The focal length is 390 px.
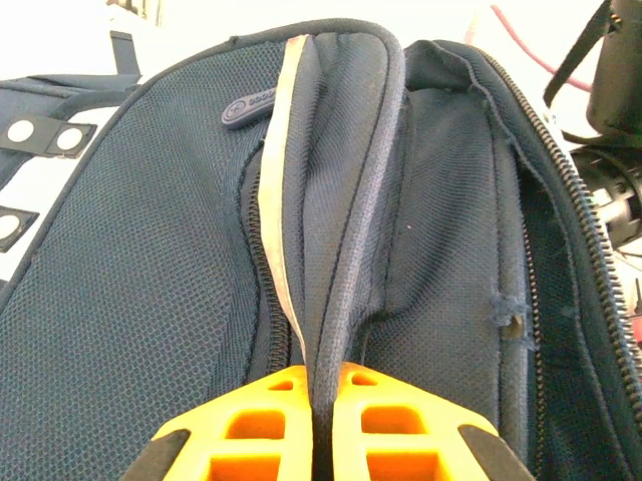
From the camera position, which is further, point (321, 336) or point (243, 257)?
point (243, 257)

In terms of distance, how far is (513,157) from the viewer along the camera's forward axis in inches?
4.32

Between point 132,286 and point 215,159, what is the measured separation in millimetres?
51

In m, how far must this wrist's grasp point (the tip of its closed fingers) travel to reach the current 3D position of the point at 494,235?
0.06

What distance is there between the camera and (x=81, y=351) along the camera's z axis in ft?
0.41

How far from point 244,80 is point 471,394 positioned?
122 mm

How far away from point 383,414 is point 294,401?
0.055 ft

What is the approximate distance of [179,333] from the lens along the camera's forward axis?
122 millimetres

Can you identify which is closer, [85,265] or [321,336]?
[321,336]

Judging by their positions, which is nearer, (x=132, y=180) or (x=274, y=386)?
(x=274, y=386)

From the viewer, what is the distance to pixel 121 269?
13.2 cm

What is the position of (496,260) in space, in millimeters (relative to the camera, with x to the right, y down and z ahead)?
(46, 5, 100)

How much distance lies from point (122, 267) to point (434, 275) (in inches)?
3.98

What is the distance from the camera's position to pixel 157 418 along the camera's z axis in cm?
11.3

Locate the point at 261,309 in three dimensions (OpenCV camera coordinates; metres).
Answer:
(-0.017, 0.020, 0.117)

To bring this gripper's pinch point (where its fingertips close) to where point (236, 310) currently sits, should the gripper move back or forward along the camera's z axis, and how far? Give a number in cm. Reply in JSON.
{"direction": "forward", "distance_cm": 2.8}

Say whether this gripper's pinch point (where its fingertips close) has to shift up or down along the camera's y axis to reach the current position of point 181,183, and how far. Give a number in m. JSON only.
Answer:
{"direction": "up", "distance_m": 0.055}

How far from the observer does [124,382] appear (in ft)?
0.39

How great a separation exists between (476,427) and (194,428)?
46 mm

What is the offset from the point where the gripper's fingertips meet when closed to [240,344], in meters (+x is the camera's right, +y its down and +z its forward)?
(-0.025, -0.004, 0.024)

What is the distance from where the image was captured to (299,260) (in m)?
0.10

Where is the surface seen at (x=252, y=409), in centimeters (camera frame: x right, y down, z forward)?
(-1.2, 3.1, 7.2)

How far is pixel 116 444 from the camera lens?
113 millimetres

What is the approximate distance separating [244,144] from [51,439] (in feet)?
0.35

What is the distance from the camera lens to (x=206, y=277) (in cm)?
12.7
